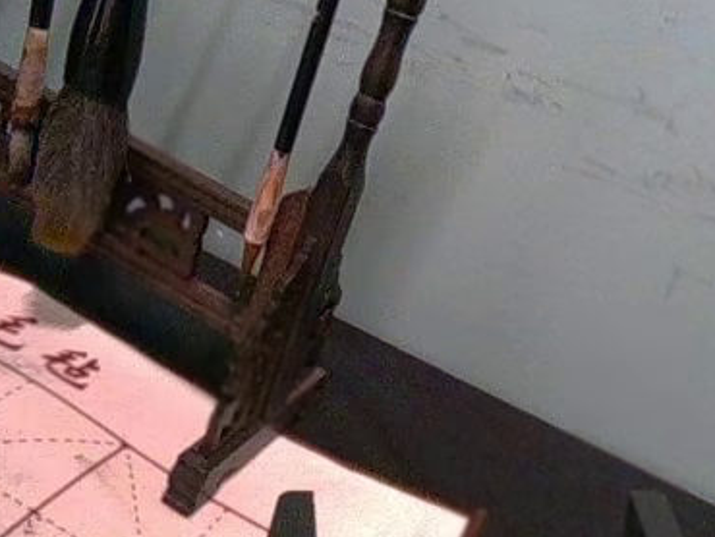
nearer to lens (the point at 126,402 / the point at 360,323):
The point at 126,402
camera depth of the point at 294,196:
29.1 cm
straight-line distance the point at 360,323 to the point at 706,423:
20.1 cm
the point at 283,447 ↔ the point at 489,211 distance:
16.3 cm
